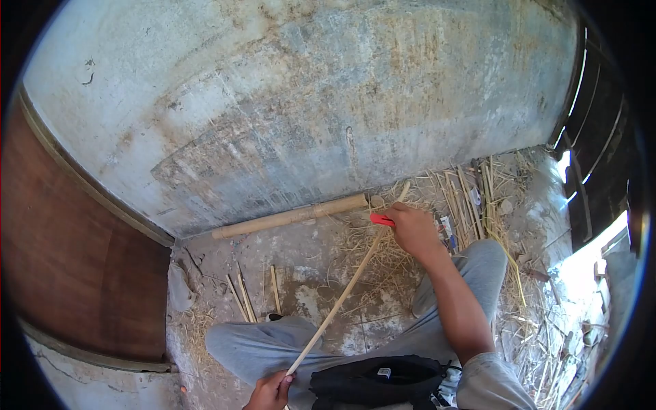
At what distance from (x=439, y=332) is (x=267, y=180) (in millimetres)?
813

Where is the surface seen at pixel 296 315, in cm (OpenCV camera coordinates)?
(-10.5, 46.2, 79.7)

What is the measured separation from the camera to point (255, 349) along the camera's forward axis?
0.363 meters

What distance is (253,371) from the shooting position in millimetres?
338

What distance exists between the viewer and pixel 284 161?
798mm

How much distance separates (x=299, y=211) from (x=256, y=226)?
23.2 cm

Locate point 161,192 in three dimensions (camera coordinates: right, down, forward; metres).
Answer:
(-0.771, -0.064, 0.802)

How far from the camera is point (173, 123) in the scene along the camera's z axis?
21.78 inches

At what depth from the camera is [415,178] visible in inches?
37.28

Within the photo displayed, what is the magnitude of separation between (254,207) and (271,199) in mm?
106

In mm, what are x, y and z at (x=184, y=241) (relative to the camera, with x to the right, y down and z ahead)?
(-906, 243, 1175)

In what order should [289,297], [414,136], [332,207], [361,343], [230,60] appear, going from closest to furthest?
[230,60]
[361,343]
[414,136]
[289,297]
[332,207]

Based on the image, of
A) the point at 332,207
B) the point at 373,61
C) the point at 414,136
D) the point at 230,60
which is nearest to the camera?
the point at 230,60

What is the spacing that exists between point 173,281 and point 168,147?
2.599 ft

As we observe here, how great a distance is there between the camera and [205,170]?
76.5 centimetres

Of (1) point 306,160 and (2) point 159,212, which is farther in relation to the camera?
(2) point 159,212

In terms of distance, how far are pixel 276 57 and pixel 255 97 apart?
0.478 ft

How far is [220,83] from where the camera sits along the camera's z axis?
0.492 meters

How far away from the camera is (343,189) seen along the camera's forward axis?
99.4 cm

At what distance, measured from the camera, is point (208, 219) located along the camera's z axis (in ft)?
3.384

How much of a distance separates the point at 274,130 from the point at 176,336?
1.261 meters

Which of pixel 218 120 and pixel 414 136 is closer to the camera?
pixel 218 120

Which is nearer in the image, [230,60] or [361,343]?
[230,60]
